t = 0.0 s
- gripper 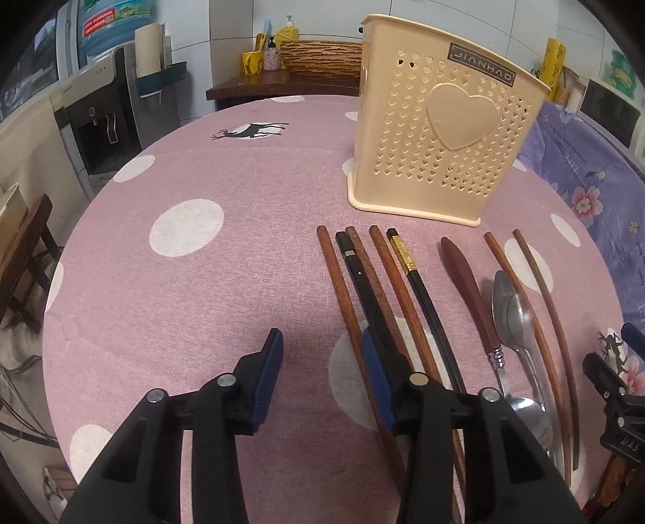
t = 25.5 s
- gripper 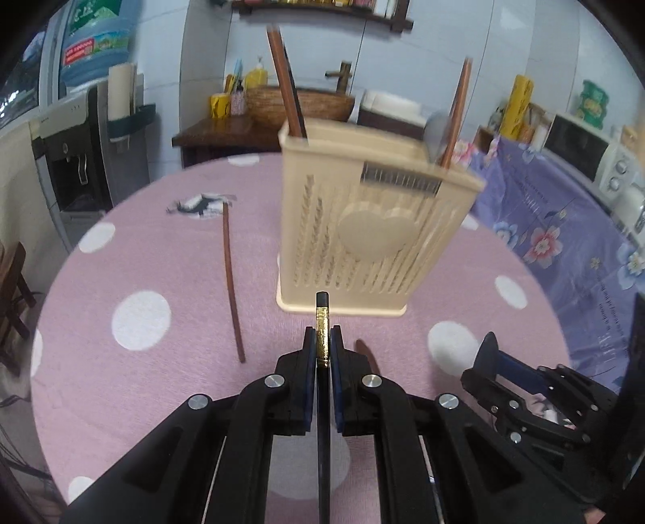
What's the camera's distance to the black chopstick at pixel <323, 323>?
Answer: 12.8 centimetres
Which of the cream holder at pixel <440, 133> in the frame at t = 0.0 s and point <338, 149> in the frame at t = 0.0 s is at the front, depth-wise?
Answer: the cream holder at pixel <440, 133> in the frame at t = 0.0 s
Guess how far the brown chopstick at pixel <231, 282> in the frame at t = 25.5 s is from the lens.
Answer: 24.1 centimetres
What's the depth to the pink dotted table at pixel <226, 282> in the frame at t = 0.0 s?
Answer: 15.1 centimetres
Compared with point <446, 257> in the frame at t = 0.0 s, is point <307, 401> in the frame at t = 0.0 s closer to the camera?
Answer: yes
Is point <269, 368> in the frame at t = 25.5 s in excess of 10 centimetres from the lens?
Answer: yes
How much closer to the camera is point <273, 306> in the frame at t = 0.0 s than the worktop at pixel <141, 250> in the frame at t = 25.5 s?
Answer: 10.7 centimetres
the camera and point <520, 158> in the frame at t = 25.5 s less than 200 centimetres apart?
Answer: yes
